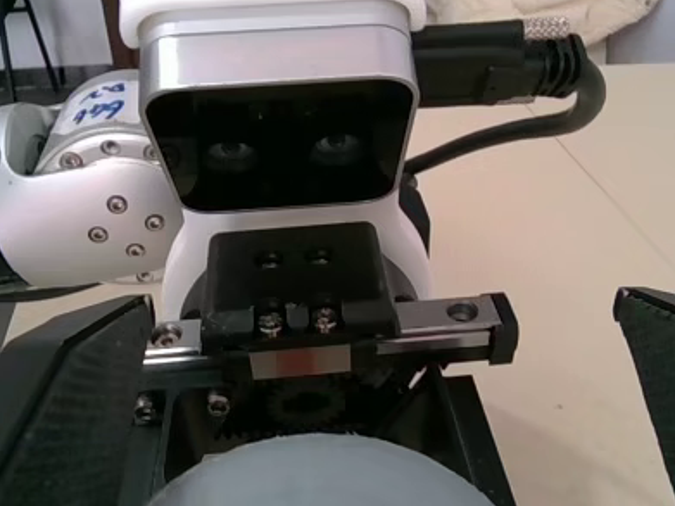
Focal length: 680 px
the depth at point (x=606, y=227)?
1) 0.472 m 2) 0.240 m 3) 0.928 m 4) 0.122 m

1

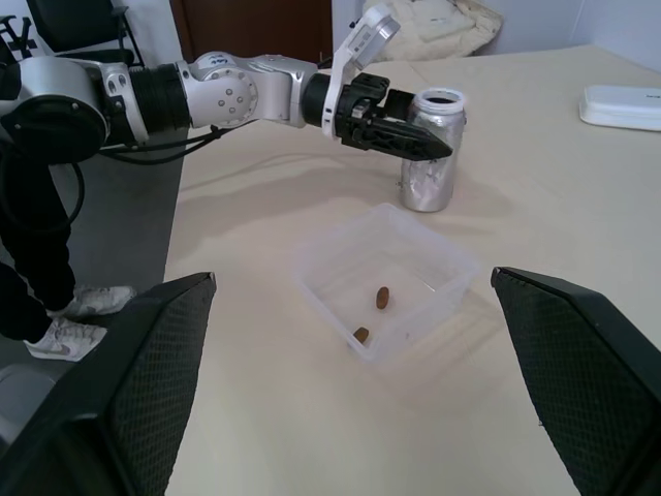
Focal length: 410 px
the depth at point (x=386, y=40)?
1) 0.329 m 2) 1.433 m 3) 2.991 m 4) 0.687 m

1

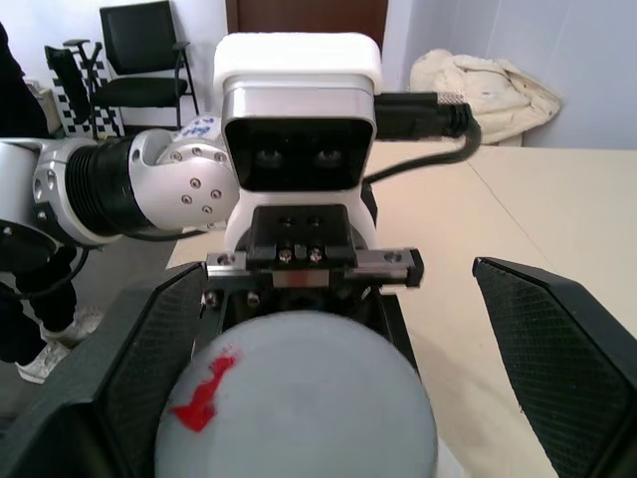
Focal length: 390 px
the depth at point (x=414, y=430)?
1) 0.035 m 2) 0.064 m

2

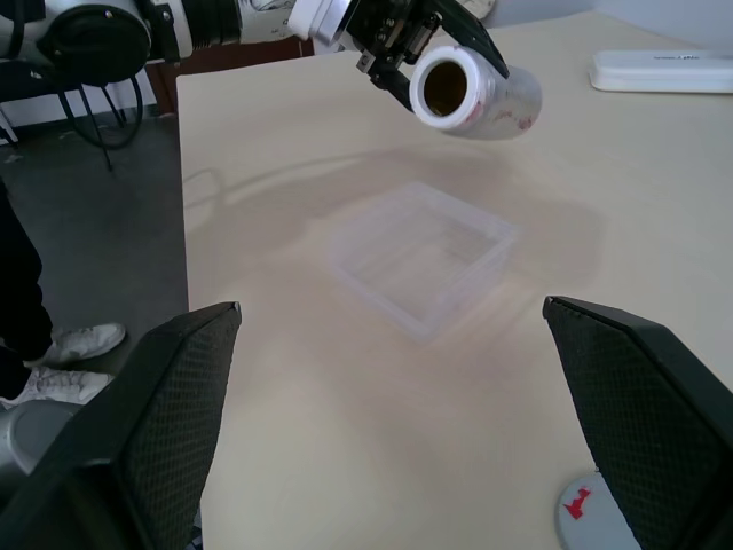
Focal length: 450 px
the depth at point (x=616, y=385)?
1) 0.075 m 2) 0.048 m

1

